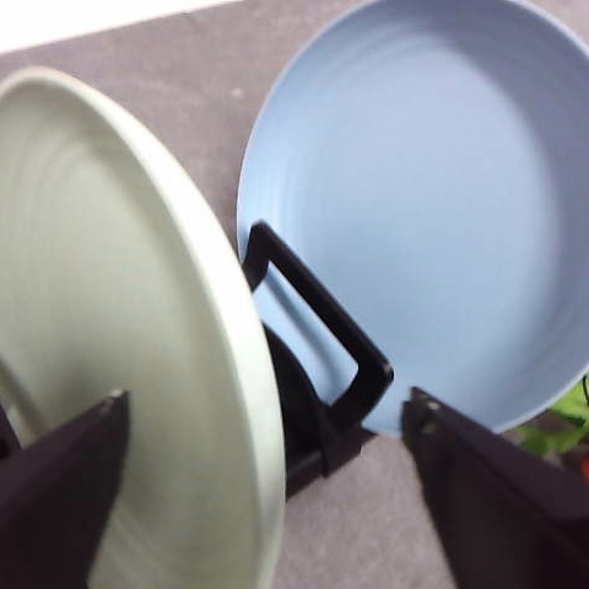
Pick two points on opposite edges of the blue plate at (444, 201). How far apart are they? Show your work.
Real size ≈ 19.8 cm
Edge pixels: (325, 29), (579, 376)
Size in the image = √((579 - 325)² + (376 - 29)²) = 430 px
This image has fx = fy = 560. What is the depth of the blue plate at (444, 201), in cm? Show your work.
Depth = focal length · real size / size in the image = 560 · 19.8 / 430 = 25.8 cm
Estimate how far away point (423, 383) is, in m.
0.276
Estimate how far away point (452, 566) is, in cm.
11.0
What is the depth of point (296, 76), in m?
0.299
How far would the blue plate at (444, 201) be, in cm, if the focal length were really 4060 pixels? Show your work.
Depth = focal length · real size / size in the image = 4060 · 19.8 / 430 = 186.9 cm
